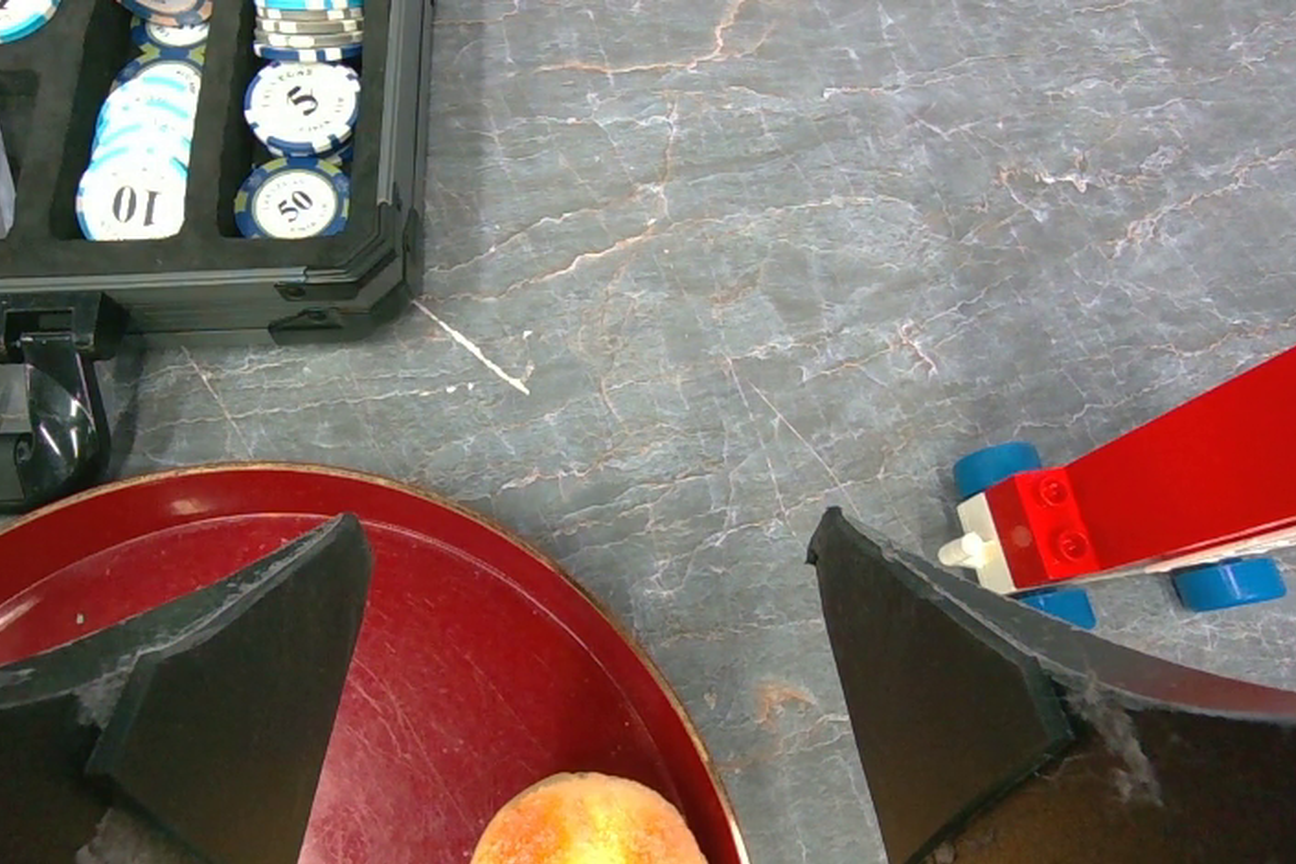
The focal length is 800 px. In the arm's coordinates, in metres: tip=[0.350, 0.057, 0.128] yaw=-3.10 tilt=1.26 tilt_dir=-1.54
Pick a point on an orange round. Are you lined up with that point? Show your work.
Orange round: pixel (587, 831)
Where the gripper would land if it went straight down: (586, 614)
Offset right in the image ~ 0.001 m
Offset up in the image ~ -0.058 m
Image right, in the arm's axes = (cos(yaw), sin(yaw)) = (cos(-3.10), sin(-3.10)) = (-0.999, -0.042)
Image up, in the arm's axes = (-sin(yaw), cos(yaw)) = (0.042, -0.999)
Move = offset right * image right + offset up * image up = 0.001 * (-0.999, -0.042) + (-0.058) * (0.042, -0.999) = (-0.003, 0.058) m
Goal = tip + move = (0.350, 0.057) + (-0.003, 0.058) = (0.347, 0.115) m
Length of the move = sqrt((-0.003)**2 + 0.058**2) = 0.058 m
Lined up (within 0.02 m)? 0.058 >= 0.02, so no
